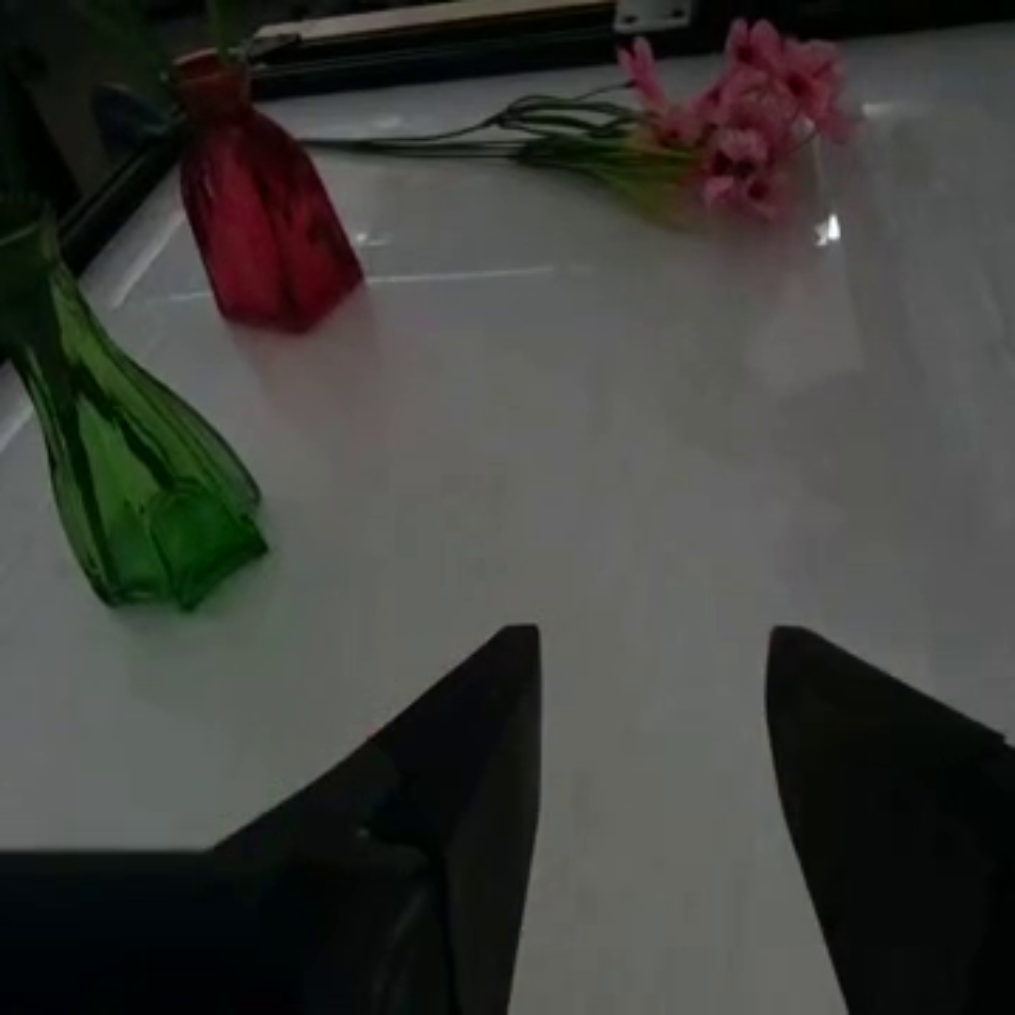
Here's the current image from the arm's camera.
Comparing the green vase near (159, 494) and the red vase near (283, 269), the smaller distance from the camera belongs to the green vase.
The red vase near (283, 269) measures 56 mm across.
